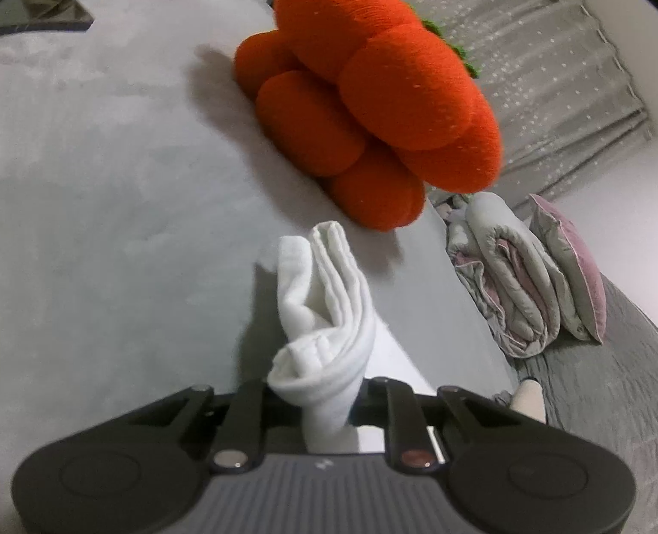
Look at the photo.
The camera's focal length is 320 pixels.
1. Check whether the camera can see an orange plush cushion. Reply YES or NO.
YES.
2. If I'm looking through this camera, how far away is the grey bed seen at <112, 244>? Tell me briefly.
Approximately 0.122 m.
